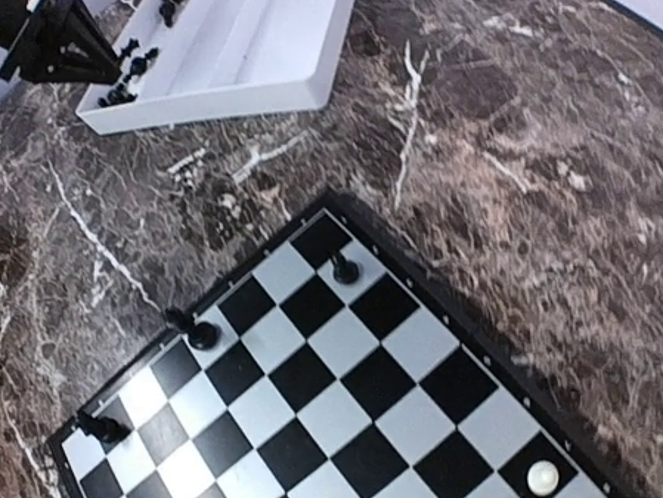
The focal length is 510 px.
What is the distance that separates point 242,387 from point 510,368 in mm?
155

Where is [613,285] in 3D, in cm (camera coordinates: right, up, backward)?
(16.9, -1.9, -27.1)

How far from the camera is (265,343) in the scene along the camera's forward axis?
0.303 meters

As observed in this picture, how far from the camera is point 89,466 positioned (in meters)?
0.298

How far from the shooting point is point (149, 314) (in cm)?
36.1

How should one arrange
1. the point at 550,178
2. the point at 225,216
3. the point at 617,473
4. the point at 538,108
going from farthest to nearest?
1. the point at 225,216
2. the point at 538,108
3. the point at 550,178
4. the point at 617,473

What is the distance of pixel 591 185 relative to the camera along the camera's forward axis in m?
0.304

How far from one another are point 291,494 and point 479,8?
0.415 m

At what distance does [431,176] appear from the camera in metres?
0.343

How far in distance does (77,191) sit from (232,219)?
0.198 meters

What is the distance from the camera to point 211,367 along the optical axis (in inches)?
12.03

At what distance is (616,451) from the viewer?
0.753 ft

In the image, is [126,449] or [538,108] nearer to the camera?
[126,449]

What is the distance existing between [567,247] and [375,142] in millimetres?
158

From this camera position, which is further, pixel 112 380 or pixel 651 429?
pixel 112 380

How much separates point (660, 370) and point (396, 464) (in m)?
0.160

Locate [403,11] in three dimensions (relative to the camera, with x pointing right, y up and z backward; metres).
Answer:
(0.068, 0.221, -0.435)

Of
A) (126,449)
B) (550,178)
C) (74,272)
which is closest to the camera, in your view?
(126,449)

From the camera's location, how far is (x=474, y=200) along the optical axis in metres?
0.325

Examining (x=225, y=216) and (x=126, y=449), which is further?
(x=225, y=216)

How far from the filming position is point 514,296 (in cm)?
28.8

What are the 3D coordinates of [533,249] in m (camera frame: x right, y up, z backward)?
(0.125, 0.001, -0.298)

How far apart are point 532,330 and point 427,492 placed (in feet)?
0.360
